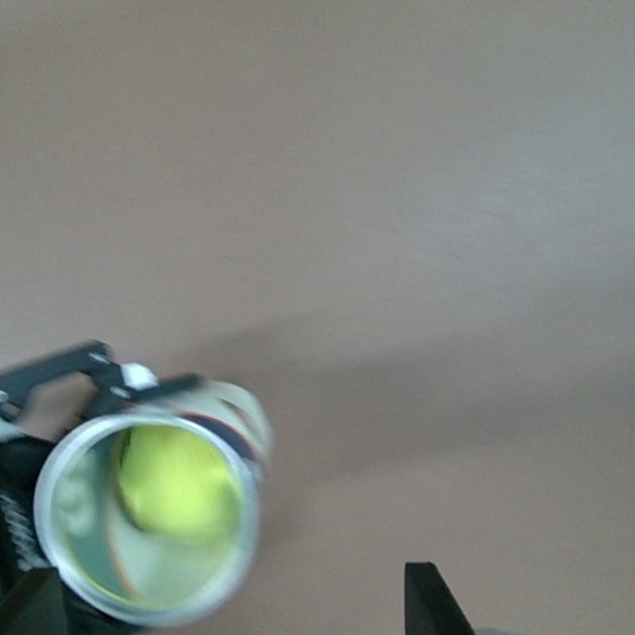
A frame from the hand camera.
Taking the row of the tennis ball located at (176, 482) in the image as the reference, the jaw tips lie below it.
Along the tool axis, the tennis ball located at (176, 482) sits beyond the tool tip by 6.9 centimetres.
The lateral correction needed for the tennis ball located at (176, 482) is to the left.
